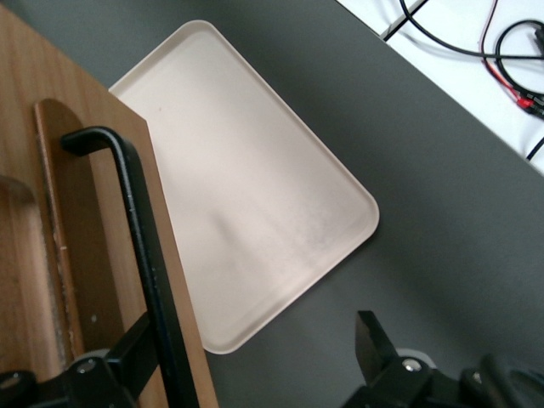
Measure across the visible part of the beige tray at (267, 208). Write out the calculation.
True size ≈ 38.3 cm
Edge pixels: (123, 78), (305, 291)
Size in the image = √((305 - 123)² + (291 - 78)²) = 280 px
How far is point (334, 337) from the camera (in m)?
0.379
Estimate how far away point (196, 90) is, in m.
0.447
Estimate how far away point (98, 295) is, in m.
0.151
